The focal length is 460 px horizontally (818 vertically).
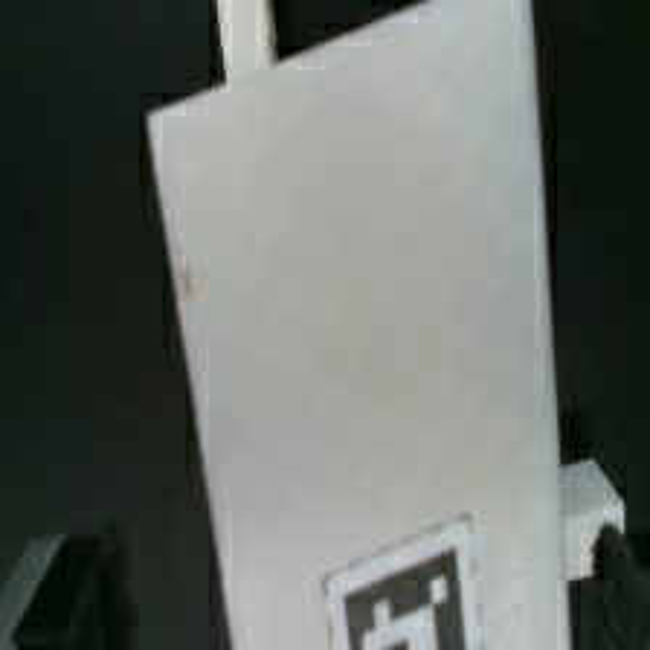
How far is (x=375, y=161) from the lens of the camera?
0.071 metres

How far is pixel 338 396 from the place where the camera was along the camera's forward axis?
0.245 feet

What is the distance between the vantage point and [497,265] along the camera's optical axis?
0.073 metres

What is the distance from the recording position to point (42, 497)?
264 mm

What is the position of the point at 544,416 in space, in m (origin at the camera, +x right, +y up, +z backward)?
(0.035, -0.009, -0.076)

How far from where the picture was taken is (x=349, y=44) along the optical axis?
6.9 cm

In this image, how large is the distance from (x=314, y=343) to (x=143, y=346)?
0.203 metres

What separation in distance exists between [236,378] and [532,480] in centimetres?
5.0

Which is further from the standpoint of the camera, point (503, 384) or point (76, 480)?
point (76, 480)

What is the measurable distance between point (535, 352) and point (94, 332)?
0.238m

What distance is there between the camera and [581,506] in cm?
23.0

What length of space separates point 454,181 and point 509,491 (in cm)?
3.1

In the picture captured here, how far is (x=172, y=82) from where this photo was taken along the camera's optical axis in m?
0.232

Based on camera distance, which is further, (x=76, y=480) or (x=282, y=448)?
(x=76, y=480)

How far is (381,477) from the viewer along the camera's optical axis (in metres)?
0.076

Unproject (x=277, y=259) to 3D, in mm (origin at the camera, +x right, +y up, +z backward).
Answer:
(-8, 5, -73)

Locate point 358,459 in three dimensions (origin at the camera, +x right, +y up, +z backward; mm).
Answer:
(5, -13, -76)

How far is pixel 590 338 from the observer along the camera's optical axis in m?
0.245

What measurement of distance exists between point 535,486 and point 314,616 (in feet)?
0.129

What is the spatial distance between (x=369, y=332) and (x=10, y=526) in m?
0.281

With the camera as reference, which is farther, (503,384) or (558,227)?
(558,227)
